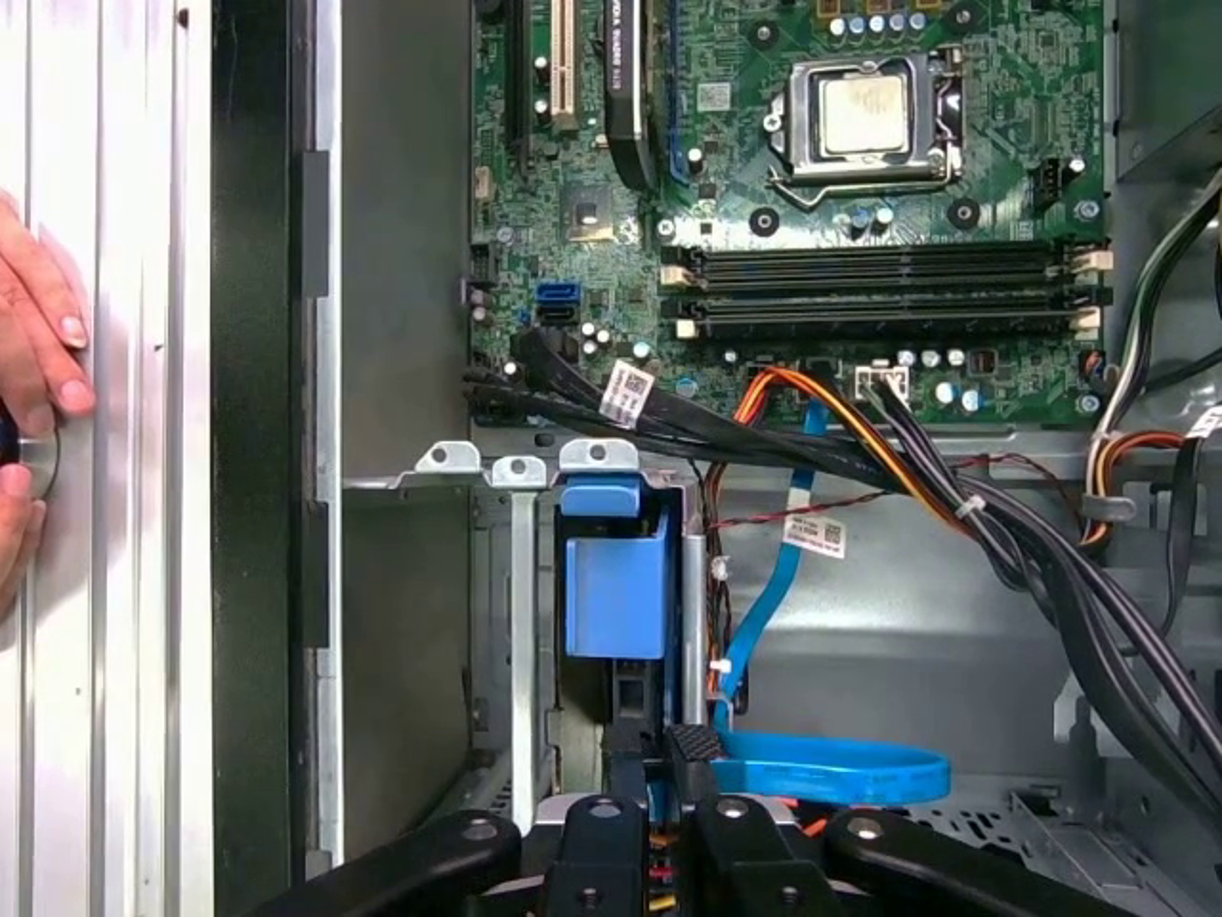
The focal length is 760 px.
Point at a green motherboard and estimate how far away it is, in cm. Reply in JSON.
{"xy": [1007, 67], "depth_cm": 28.7}
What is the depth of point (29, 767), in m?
0.374
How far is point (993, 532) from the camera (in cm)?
23.2
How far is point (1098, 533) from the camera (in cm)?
25.9
